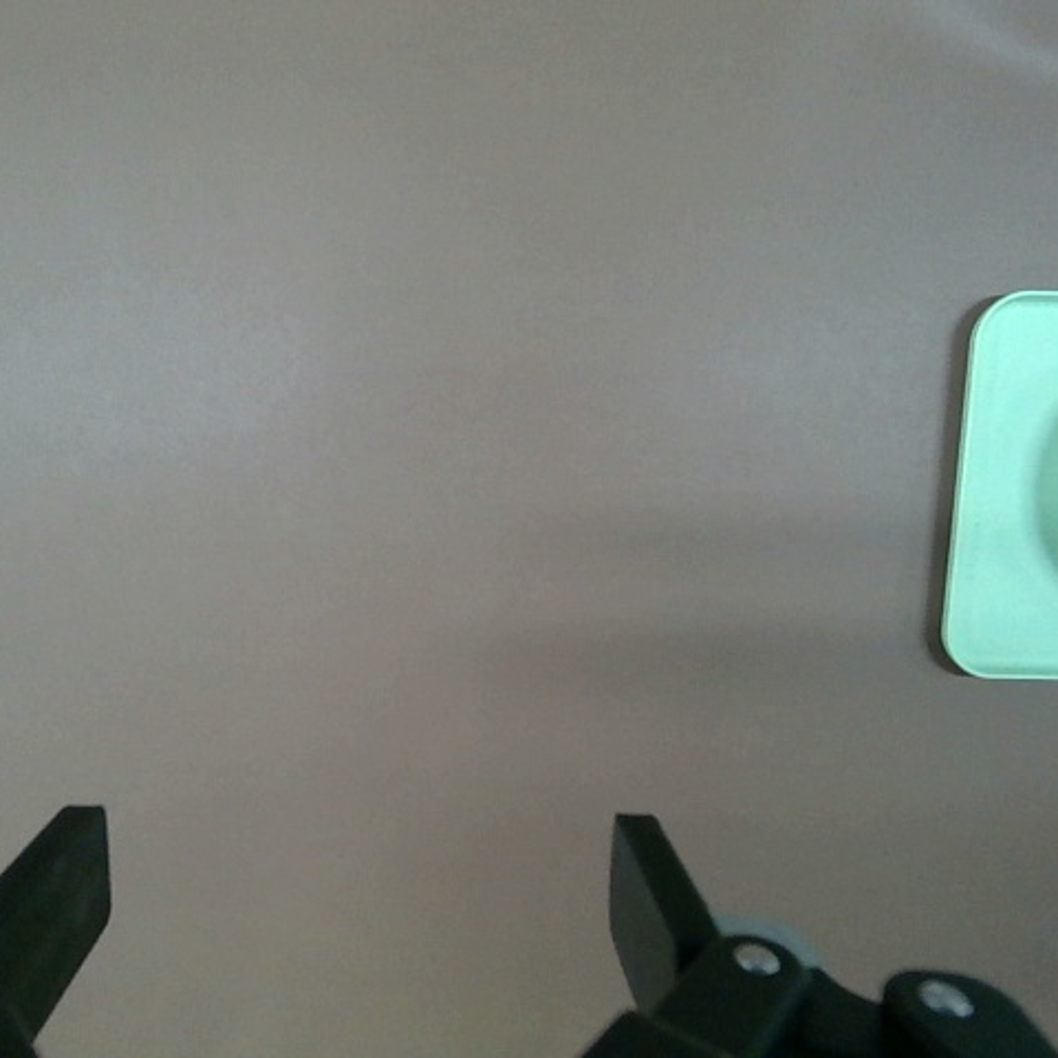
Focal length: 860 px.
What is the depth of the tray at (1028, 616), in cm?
59.9
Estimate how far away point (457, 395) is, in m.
0.584
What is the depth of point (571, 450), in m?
0.588
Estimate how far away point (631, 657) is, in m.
0.603
